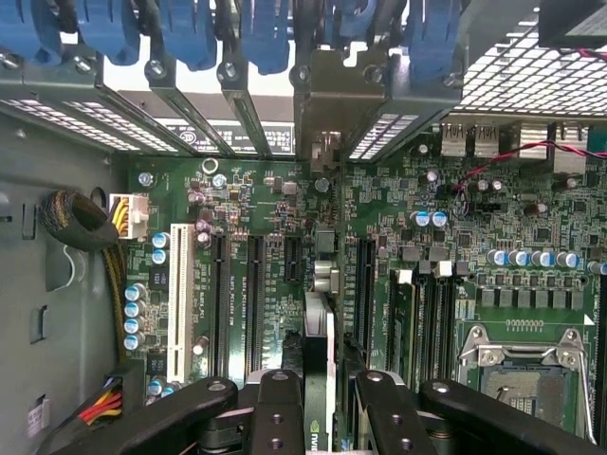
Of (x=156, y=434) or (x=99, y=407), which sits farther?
(x=99, y=407)

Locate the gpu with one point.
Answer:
(319, 327)

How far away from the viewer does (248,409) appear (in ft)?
0.305

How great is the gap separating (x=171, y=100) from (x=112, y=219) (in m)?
0.090

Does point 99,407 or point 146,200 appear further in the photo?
point 146,200

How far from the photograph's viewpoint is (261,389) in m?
0.099

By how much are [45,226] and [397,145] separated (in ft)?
0.494

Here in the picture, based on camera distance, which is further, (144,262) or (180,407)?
(144,262)

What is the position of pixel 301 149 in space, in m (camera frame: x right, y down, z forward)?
(-0.001, -0.041, 0.185)

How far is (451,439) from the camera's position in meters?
0.092

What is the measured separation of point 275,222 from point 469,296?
0.392ft

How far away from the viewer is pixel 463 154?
0.198 metres

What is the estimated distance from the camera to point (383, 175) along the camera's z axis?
214 millimetres

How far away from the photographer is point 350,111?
11.9 centimetres

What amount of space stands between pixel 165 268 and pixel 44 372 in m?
0.072

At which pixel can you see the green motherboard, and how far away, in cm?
(531, 219), 21.5 cm

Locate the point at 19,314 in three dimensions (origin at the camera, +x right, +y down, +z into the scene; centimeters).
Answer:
(-11.0, 3.2, 14.3)

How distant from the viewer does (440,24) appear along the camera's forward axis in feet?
0.288

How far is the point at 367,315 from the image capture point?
21.3 centimetres
